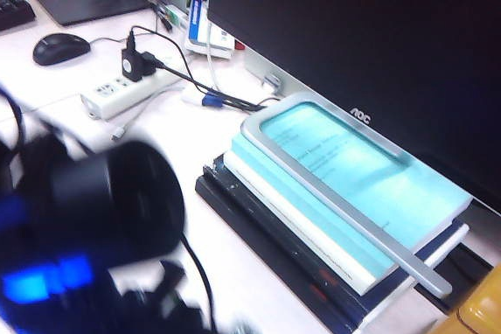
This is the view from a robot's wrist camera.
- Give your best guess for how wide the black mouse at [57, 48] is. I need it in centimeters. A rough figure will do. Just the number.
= 5
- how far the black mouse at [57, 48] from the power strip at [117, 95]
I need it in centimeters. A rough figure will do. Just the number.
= 20
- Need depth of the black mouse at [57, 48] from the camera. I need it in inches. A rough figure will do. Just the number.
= 30
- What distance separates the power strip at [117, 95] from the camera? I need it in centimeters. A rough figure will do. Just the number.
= 66
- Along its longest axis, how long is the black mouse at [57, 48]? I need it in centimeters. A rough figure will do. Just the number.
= 10
